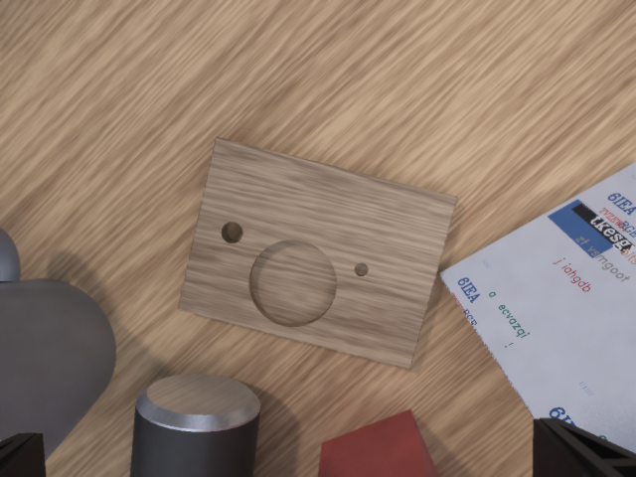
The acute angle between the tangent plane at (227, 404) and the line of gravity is 0°.
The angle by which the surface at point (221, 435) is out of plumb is 55°.
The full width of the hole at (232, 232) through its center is 1.0 cm.
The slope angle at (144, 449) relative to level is 36°.
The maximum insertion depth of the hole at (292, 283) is 0.7 cm.
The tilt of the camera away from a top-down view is 7°.
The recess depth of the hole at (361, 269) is 0.5 cm.
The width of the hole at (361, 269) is 0.6 cm.
